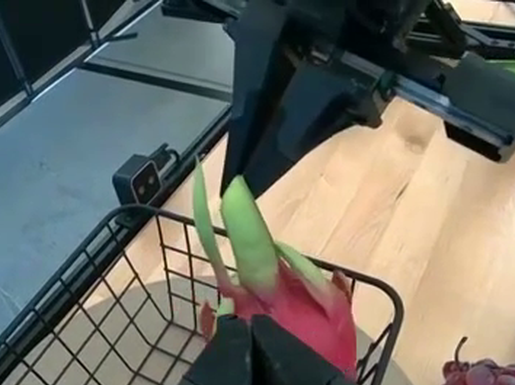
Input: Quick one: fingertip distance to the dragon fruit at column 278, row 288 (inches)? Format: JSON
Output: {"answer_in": 4.3}
